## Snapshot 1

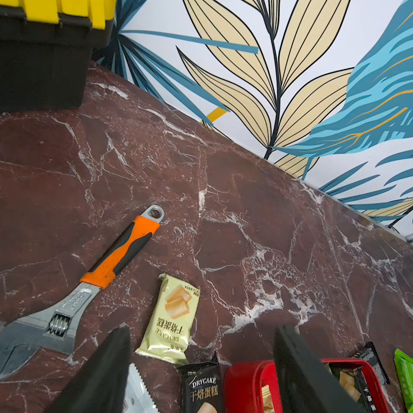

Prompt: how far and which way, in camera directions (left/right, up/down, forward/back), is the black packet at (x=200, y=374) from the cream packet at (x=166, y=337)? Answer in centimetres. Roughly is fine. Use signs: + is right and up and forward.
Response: (3, -3, -1)

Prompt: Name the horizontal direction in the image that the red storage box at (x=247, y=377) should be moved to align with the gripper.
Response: left

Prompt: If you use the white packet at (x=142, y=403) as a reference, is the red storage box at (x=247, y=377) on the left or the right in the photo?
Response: right

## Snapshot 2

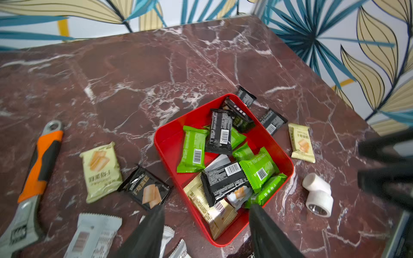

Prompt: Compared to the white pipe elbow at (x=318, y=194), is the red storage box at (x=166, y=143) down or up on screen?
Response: up

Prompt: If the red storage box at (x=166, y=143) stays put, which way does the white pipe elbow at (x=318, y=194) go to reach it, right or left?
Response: left

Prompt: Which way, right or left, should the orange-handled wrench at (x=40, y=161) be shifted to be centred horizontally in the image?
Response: right

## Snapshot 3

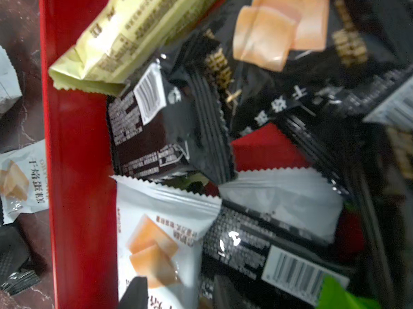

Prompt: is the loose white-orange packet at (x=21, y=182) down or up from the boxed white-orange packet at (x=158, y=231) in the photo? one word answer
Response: up

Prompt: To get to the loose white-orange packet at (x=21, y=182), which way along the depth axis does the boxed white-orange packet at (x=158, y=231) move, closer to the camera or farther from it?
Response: farther

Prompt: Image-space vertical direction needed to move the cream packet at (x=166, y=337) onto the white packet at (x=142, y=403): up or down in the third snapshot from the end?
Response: down

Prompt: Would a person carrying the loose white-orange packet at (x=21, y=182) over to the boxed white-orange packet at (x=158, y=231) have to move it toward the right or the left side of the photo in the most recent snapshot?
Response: right

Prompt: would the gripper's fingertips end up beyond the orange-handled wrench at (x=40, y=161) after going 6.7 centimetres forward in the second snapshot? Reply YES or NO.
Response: NO

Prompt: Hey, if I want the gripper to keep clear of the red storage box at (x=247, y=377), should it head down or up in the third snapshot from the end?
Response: up

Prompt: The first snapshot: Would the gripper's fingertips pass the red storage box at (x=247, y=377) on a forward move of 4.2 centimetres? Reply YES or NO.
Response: NO

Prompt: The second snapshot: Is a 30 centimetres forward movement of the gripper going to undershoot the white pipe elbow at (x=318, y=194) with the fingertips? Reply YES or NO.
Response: NO

